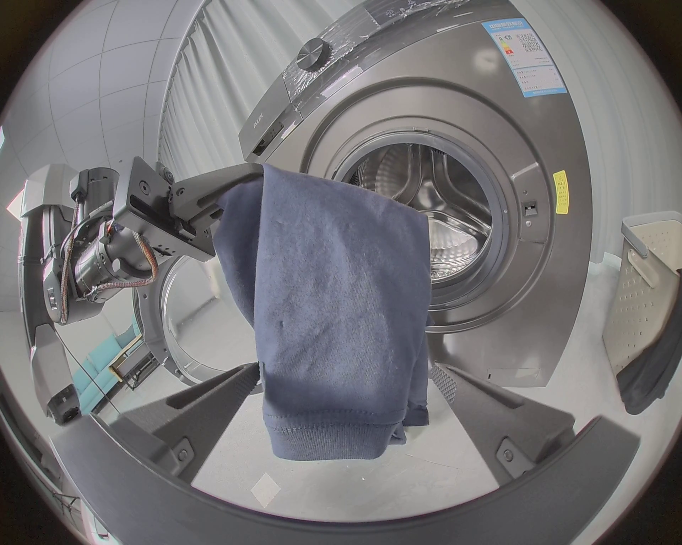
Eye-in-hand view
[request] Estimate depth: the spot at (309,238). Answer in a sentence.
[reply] In this image, the depth of the spot at (309,238) is roughly 4.2in.
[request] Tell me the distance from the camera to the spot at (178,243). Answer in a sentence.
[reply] The spot at (178,243) has a depth from the camera of 4.4in.
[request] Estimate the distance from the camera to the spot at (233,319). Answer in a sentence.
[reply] Relative to the camera, the spot at (233,319) sits at a depth of 14.2in.
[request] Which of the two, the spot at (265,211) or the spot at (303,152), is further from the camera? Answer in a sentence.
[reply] Ranking the spot at (265,211) and the spot at (303,152) by depth, the farther comes out as the spot at (303,152).
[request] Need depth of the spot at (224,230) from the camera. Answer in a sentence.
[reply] The spot at (224,230) has a depth from the camera of 4.3in.
